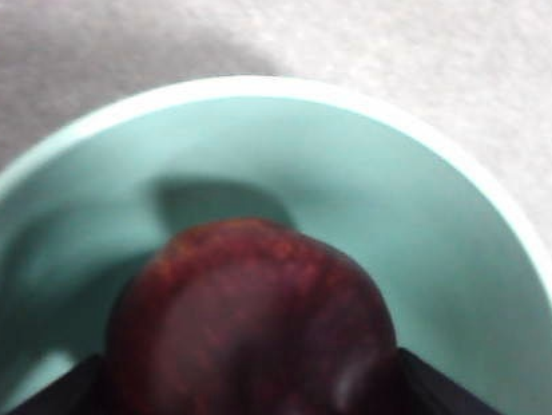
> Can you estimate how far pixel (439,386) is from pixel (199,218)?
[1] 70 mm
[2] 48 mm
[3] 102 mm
1
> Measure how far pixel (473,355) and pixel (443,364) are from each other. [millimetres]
11 mm
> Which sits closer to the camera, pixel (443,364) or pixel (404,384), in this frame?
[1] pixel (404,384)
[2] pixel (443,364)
1
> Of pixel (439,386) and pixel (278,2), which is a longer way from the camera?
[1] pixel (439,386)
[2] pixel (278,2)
2
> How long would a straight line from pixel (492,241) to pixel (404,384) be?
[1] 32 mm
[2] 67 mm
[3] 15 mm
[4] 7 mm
1
